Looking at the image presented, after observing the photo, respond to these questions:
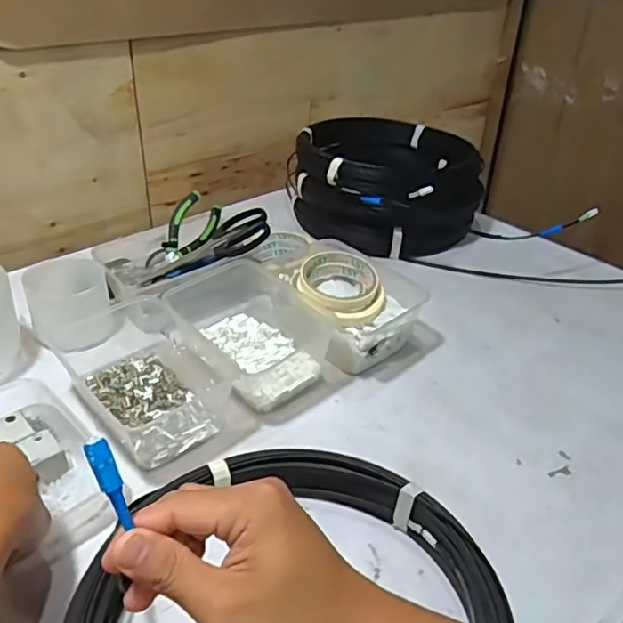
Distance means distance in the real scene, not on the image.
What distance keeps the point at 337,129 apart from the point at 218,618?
0.901 m

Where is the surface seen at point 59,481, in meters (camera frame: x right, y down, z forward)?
(-0.216, 0.146, 0.509)

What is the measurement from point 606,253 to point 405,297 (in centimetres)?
92.0

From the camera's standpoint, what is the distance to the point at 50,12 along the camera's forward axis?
2.532 feet

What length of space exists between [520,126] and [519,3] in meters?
0.280

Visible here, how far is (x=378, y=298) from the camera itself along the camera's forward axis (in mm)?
659

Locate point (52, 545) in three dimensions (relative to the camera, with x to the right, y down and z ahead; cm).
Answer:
(-20.4, 18.4, 46.9)

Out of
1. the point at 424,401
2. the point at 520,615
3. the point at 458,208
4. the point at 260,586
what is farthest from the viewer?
the point at 458,208

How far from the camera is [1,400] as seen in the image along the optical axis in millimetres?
552

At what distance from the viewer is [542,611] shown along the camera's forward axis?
431 mm

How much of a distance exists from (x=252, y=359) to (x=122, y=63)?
531 mm

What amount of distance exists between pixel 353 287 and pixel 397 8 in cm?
108.5

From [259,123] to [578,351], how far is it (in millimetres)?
706

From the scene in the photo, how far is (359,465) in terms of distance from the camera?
18.99 inches

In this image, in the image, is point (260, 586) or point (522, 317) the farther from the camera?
point (522, 317)

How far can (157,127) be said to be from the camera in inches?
38.08

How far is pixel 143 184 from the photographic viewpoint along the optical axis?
99.7cm

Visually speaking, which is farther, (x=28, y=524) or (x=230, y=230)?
(x=230, y=230)

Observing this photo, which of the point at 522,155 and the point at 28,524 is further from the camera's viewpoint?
the point at 522,155

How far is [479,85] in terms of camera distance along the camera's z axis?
1.507 m

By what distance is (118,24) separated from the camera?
845mm

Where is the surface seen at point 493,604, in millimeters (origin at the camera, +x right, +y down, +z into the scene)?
(118, 190, 384)

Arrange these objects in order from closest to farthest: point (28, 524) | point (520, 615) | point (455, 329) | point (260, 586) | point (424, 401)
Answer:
point (260, 586)
point (28, 524)
point (520, 615)
point (424, 401)
point (455, 329)
